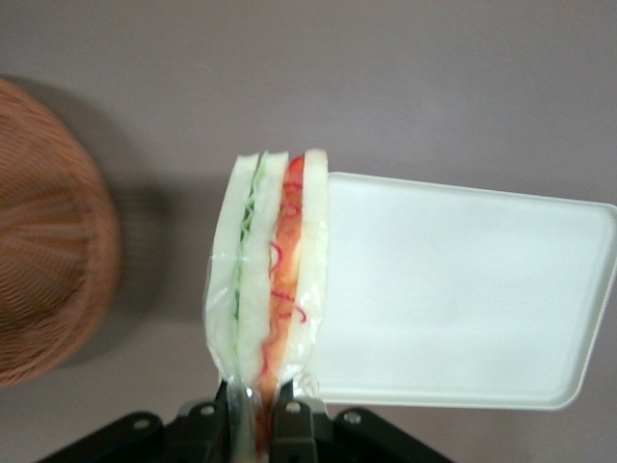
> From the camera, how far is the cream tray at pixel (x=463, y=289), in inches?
roughly 17 in
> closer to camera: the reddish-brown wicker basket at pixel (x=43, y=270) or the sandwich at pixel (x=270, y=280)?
the sandwich
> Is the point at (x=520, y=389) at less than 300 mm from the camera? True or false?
false
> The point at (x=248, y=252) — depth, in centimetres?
roughly 14 cm
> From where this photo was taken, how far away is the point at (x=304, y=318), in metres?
roughly 0.14 m
